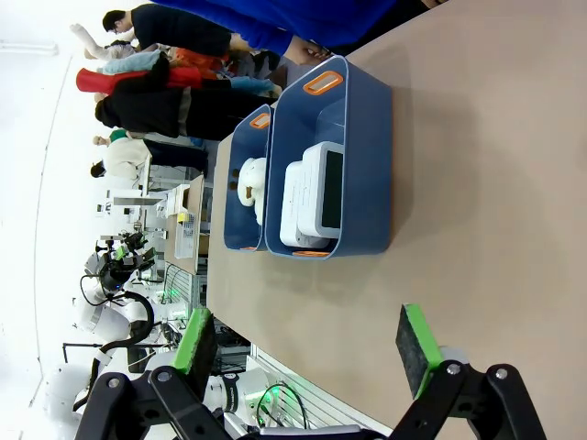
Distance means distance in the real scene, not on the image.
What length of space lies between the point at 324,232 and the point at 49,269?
161.75 inches

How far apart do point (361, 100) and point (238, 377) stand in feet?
2.955

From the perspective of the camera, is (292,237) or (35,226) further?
(35,226)

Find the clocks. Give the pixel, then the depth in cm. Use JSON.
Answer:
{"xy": [311, 194], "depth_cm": 46.0}

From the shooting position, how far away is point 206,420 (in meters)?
0.074

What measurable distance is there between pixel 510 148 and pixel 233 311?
787mm

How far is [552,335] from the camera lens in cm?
23.5

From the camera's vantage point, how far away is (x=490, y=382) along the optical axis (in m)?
0.081

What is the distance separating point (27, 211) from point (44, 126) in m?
1.089

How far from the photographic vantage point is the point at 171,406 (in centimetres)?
7.9

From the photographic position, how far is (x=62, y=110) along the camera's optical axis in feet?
11.021

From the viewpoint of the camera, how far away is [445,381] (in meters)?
0.084

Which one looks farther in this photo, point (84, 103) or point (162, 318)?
point (84, 103)

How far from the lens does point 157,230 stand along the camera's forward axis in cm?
358.7

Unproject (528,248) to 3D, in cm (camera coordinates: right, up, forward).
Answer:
(23.1, -2.3, 27.1)

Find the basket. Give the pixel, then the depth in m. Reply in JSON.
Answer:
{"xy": [372, 174], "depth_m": 0.409}

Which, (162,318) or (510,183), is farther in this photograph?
(162,318)

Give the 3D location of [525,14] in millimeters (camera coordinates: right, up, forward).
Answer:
(266, 244, 260)

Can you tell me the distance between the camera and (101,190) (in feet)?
11.719
